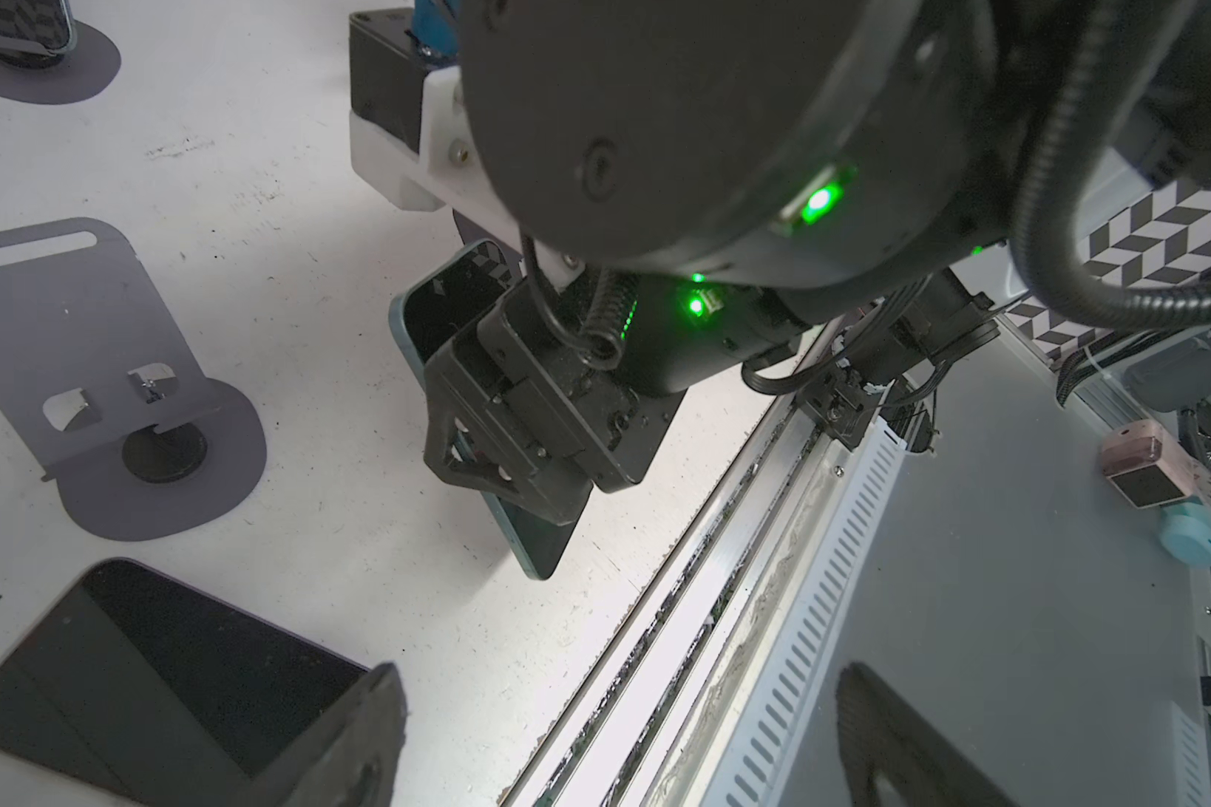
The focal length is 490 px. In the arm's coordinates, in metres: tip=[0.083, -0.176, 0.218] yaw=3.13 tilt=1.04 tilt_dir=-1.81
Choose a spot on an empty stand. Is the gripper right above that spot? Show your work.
Empty stand: at (79, 380)
Where the gripper would land: (451, 690)
Error right in the image ≈ -0.177 m
Error up in the image ≈ 0.104 m
Image right, in the arm's axes = (cos(yaw), sin(yaw)) = (cos(3.13), sin(3.13)) = (-1.000, 0.012)
Image up, in the arm's axes = (-sin(yaw), cos(yaw)) = (-0.012, -1.000)
Move = error right × image right + error up × image up = -0.177 × (-1.000, 0.012) + 0.104 × (-0.012, -1.000) = (0.176, -0.106) m
Target = tip + move = (0.083, -0.176) + (0.176, -0.106) = (0.259, -0.282) m
Distance to move = √(0.176² + (-0.106)²) = 0.205 m
Lined up (within 0.02 m)? 0.205 ≥ 0.02, so no
